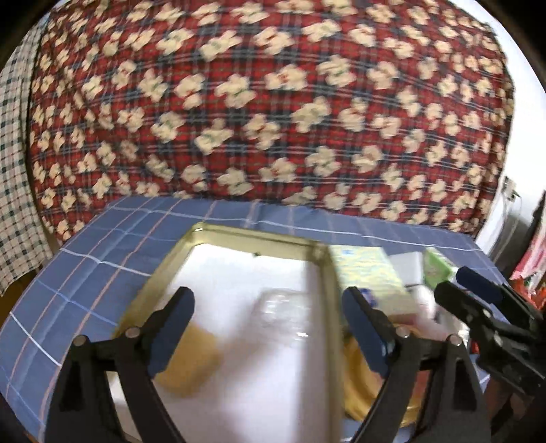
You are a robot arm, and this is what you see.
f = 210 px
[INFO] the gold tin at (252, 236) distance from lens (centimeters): 30.3
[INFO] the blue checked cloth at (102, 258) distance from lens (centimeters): 26.7
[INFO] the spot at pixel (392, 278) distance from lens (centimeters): 22.6
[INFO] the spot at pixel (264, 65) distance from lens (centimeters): 30.5
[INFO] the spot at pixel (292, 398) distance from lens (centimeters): 14.4
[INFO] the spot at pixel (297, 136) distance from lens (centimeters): 39.3
